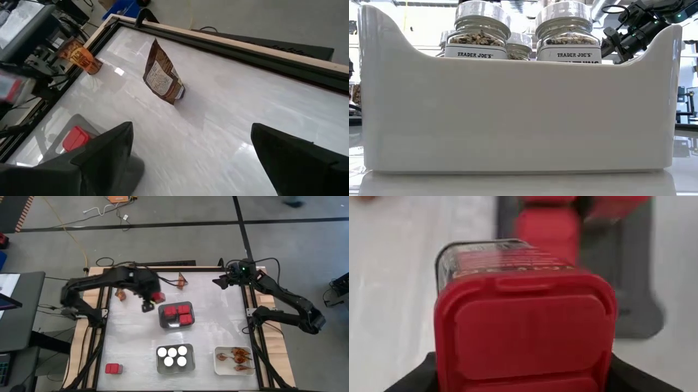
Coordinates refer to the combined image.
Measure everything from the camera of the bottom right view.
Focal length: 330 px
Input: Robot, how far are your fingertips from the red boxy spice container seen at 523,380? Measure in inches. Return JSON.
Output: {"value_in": 0.9}
